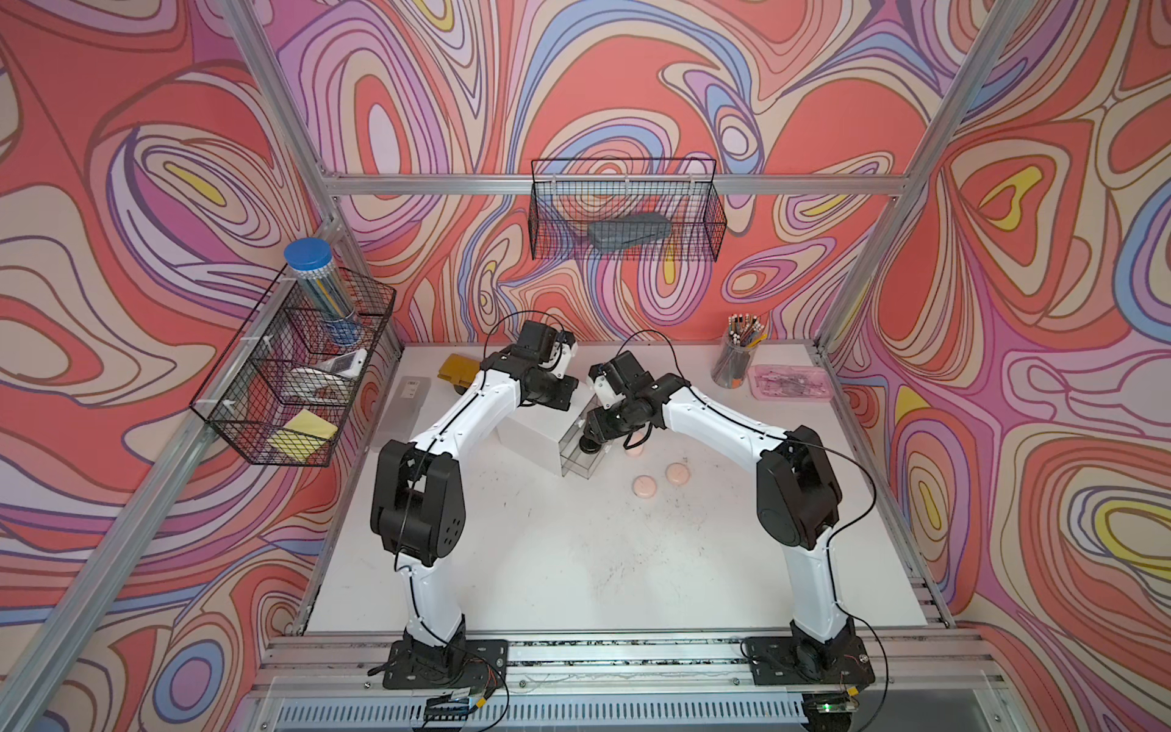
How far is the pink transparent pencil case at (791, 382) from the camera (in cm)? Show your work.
Edge pixels: (749, 382), (833, 382)
Actual size ≈ 22.7 cm
Size in the image = 833 - 749 = 84 px
Focal length ≈ 450 px
Distance = focal length · actual size / size in the image = 450 · 22.7 / 84 = 121.6 cm
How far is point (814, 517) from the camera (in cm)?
56.9
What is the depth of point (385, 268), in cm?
107.3
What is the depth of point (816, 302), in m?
1.178
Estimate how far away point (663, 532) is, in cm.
89.7
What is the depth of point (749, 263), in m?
1.091
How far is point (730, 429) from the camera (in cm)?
59.4
